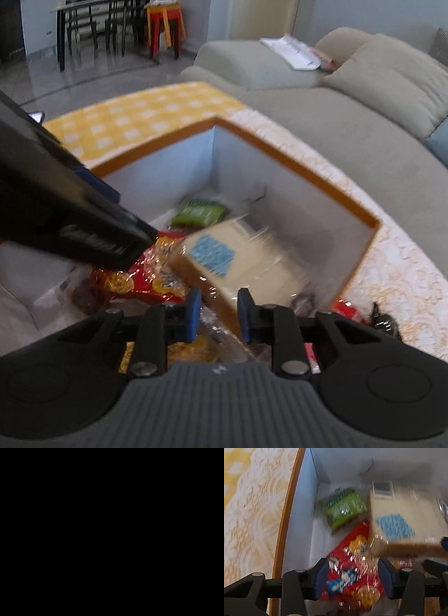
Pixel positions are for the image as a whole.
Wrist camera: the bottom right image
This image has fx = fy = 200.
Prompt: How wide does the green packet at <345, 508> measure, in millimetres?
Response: Approximately 54 millimetres.

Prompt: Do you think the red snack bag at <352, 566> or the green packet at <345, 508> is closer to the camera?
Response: I'd say the red snack bag.

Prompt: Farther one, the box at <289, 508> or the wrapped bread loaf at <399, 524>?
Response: the wrapped bread loaf

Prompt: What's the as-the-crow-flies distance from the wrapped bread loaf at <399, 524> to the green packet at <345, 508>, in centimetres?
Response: Just about 7.5 centimetres.

